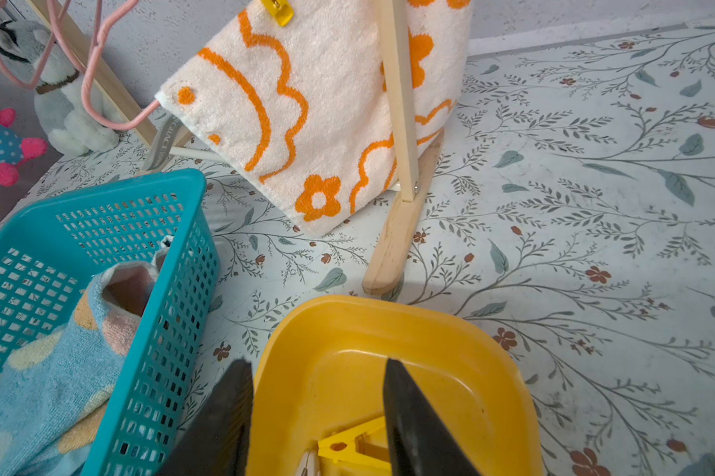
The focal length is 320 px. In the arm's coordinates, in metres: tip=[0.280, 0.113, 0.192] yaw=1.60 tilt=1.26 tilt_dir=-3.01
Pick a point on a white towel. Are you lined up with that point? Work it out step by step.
White towel: at (308, 102)
Spot straight below the gripper: (400, 469)
Offset right in the picture ≈ -0.017 m
Offset up in the picture ≈ 0.196 m
Picture right, in the arm's axes = (cos(yaw), sin(yaw)) = (cos(1.60), sin(1.60)) = (-0.029, 1.000)
Picture up, in the arm's axes = (-sin(yaw), cos(yaw)) = (-1.000, -0.029)
Move = offset right × picture right + offset up × picture up = -0.017 × (-0.029, 1.000) + 0.196 × (-1.000, -0.029) = (-0.196, -0.023) m
Target = tip + move = (0.280, 0.113) + (-0.196, -0.023) = (0.084, 0.090) m
Distance to move = √((-0.196)² + (-0.023)²) = 0.197 m
Lined up (within 0.02 m)? 0.197 ≥ 0.02, so no
